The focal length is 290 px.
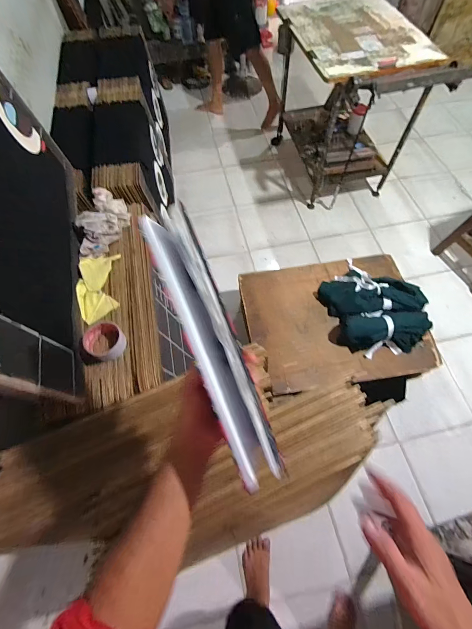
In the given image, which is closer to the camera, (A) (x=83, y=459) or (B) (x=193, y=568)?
(A) (x=83, y=459)

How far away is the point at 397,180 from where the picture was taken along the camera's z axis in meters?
2.149

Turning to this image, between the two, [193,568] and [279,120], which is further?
[279,120]

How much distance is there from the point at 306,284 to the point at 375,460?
888 millimetres

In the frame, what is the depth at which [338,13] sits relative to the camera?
1.655 metres

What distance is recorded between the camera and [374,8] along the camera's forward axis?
1.614 m

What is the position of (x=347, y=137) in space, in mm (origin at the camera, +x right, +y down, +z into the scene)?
(737, -1172, 1954)

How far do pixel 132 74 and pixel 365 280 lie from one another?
178.8 cm

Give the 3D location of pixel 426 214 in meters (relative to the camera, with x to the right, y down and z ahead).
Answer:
(1.271, -0.666, 1.968)

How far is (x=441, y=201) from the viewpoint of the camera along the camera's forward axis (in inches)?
77.93

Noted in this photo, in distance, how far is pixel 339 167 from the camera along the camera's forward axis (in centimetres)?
176.8

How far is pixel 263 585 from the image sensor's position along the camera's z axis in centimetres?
110.0

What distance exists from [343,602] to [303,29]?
261.5 centimetres

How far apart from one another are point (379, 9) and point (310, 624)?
2.877 metres

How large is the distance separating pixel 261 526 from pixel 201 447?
109.2cm

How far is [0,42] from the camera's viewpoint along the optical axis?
1.130m

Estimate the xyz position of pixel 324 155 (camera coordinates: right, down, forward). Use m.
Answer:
(0.520, -0.932, 1.727)

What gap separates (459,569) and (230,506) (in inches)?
27.66

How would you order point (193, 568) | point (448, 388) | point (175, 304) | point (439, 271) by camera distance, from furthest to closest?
1. point (439, 271)
2. point (448, 388)
3. point (193, 568)
4. point (175, 304)

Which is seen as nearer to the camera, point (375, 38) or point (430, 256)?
point (375, 38)

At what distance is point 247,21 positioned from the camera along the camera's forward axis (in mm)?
1908

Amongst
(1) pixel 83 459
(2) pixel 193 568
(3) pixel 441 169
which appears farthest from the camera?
(3) pixel 441 169

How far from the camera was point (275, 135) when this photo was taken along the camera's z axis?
2.460 meters
